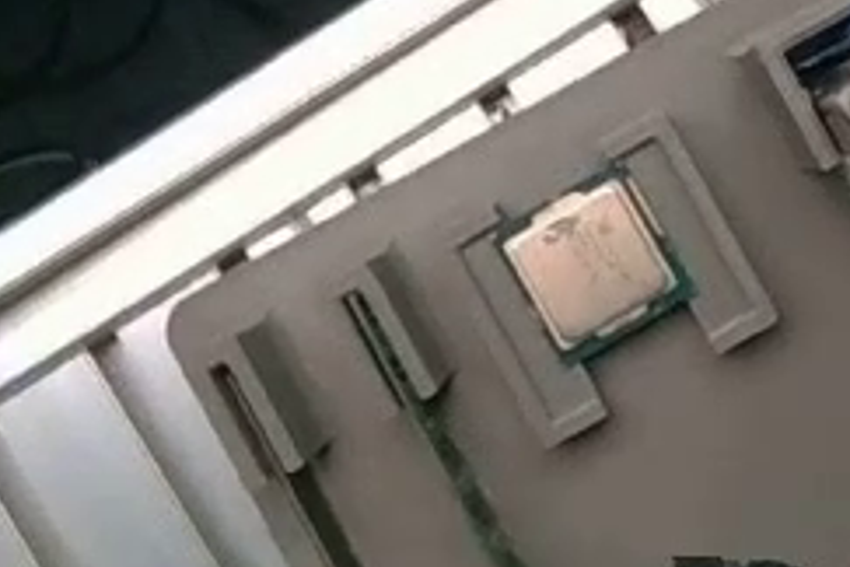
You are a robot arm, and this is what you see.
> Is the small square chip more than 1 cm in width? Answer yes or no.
yes
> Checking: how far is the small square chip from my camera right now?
33.2 cm
